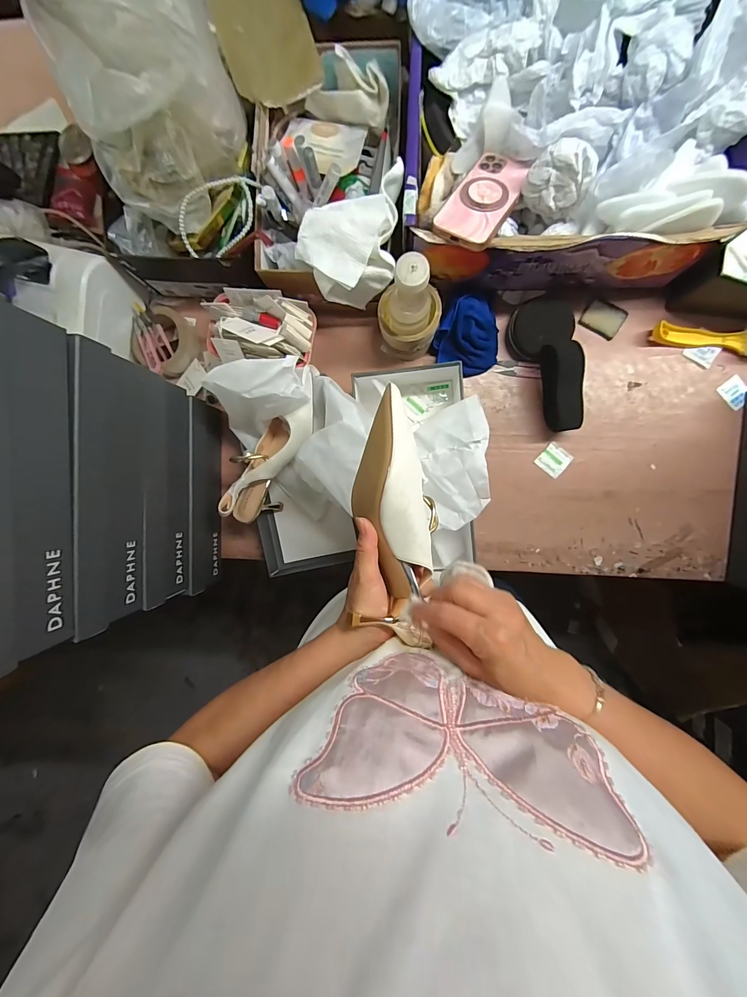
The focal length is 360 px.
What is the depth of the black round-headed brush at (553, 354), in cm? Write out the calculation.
Edges: (532, 299), (566, 431)
Real span across the line of sight ≈ 20.3 cm
Span in the image = sqrt((566 - 532)^2 + (431 - 299)^2) = 136 px
Distance = focal length * real span / span in the image = 360 * 20.3 / 136 = 53.7 cm
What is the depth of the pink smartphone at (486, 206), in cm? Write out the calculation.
Edges: (509, 159), (455, 239)
Real span across the line of sight ≈ 12.0 cm
Span in the image = sqrt((509 - 455)^2 + (239 - 159)^2) = 97 px
Distance = focal length * real span / span in the image = 360 * 12.0 / 97 = 44.5 cm
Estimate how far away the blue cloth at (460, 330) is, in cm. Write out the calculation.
Edges: (465, 293), (465, 377)
Real span across the line of sight ≈ 12.9 cm
Span in the image = 377 - 293 = 84 px
Distance = focal length * real span / span in the image = 360 * 12.9 / 84 = 55.3 cm
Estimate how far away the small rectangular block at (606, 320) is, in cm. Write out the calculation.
Edges: (584, 308), (620, 327)
Real span across the line of sight ≈ 6.4 cm
Span in the image = sqrt((620 - 584)^2 + (327 - 308)^2) = 41 px
Distance = focal length * real span / span in the image = 360 * 6.4 / 41 = 56.2 cm
